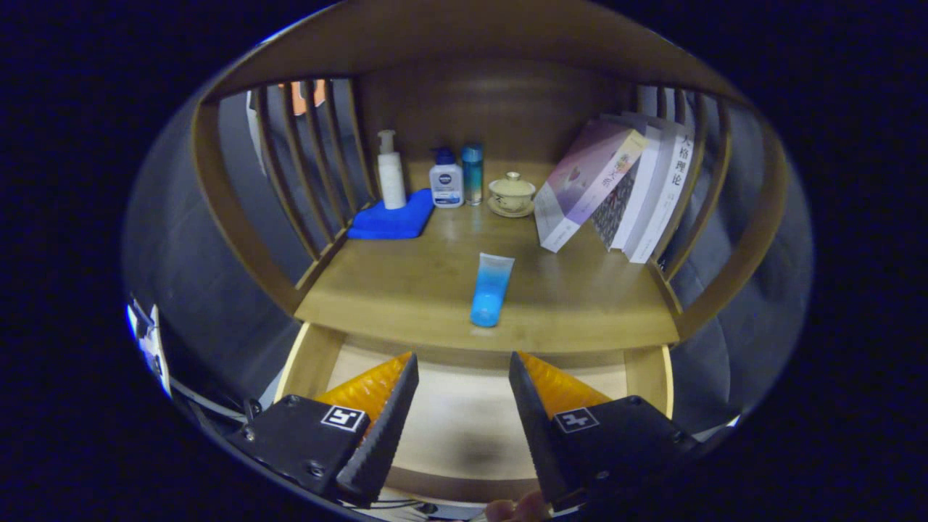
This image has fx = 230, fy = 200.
Operator: Please identify which of the lidded cup and the drawer is nearest the camera.
Robot: The drawer
Operator: Edge to edge, how wide is the lidded cup? Roughly is fine.
Robot: 8cm
Operator: Nearer to camera: the white pump bottle, or the blue tube?
Robot: The blue tube
Operator: Along the viewing direction, how far away is the blue cloth? Roughly is fine.
Robot: 38cm
